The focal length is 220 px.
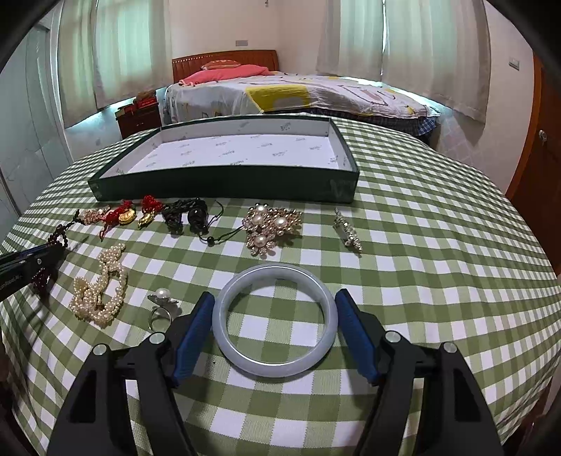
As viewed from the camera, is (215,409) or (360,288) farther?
(360,288)

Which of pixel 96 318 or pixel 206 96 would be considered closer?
pixel 96 318

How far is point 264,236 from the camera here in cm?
15.4

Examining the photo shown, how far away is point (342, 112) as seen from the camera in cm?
67.5

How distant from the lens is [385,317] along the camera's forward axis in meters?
0.113

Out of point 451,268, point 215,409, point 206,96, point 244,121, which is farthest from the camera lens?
point 206,96

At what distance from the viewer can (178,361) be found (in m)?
0.063

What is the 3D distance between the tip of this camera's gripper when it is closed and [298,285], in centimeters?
1.8

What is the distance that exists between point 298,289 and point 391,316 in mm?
63

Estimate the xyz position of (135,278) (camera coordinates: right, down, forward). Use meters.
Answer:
(-0.105, 0.028, 0.137)

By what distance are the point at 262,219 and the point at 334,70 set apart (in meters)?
2.131

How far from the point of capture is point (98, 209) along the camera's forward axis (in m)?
0.208

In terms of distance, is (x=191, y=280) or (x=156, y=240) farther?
(x=156, y=240)

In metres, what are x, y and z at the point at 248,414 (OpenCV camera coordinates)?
(-0.012, 0.083, 0.077)

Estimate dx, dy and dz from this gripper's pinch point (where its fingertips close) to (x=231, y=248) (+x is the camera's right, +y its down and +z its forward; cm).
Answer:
(-3.2, -3.1, 2.8)

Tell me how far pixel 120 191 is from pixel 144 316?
17.6 cm

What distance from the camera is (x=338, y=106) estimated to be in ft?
2.147

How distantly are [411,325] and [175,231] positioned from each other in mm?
193

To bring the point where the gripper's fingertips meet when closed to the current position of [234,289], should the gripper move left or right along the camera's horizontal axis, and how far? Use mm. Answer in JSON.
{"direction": "left", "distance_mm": 24}

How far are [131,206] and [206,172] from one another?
0.323ft

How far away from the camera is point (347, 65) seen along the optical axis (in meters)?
1.318

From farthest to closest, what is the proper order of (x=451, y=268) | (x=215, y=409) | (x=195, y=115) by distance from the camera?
(x=195, y=115)
(x=451, y=268)
(x=215, y=409)

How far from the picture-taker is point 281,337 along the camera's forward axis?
0.360ft

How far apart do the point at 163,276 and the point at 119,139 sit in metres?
2.641

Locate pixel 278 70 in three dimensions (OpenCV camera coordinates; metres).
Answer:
(0.071, -2.284, 2.205)

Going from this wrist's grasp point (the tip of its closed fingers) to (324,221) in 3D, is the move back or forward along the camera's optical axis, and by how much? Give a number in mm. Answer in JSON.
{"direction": "forward", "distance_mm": 47}

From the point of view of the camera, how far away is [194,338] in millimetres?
80
